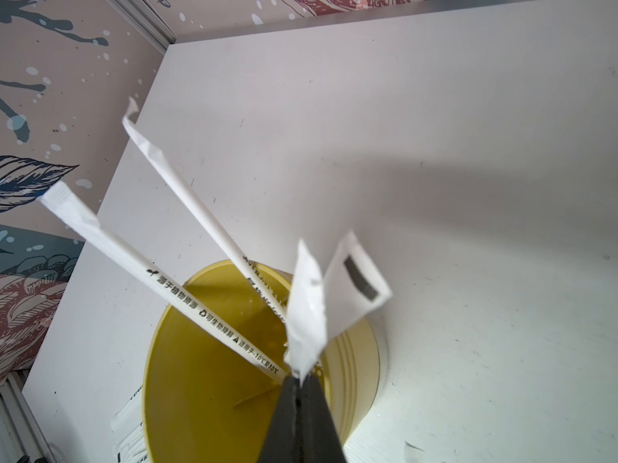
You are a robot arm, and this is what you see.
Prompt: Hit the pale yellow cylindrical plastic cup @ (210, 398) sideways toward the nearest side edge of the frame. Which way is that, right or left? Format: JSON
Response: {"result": "left"}

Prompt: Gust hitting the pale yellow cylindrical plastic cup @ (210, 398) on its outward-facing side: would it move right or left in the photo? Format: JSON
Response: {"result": "right"}

